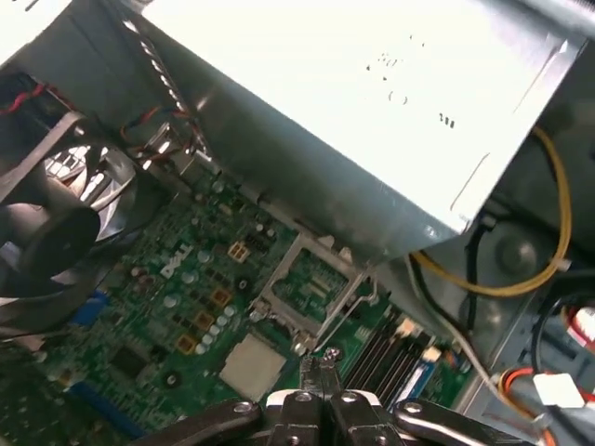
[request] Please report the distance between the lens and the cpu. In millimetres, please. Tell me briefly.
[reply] I'd estimate 232 mm.
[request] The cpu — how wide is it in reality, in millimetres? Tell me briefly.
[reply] I'd estimate 35 mm.
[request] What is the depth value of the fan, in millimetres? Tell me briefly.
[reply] 140 mm from the camera.
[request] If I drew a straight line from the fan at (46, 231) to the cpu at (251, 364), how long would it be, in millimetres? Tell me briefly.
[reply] 142 mm or so.
